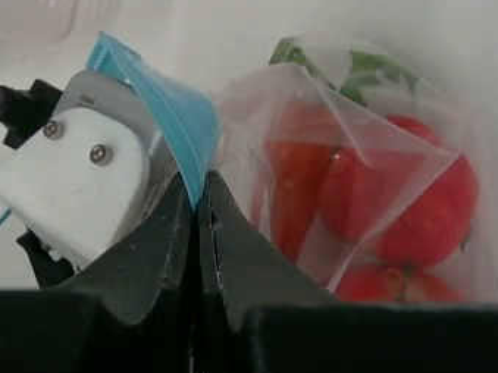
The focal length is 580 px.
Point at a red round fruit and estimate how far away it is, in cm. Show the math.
Position in the image: (366, 284)
Opposite edges: (340, 283), (448, 286)
Apparent size = √((448 - 340)² + (286 - 283)²) = 108 px
True size ≈ 5.1 cm
Depth = focal length · true size / apparent size = 580 · 5.1 / 108 = 27.4 cm
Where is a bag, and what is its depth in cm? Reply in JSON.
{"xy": [347, 160], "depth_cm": 29.7}
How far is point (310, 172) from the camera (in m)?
0.303
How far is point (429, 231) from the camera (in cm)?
26.9
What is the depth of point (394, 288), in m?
0.267
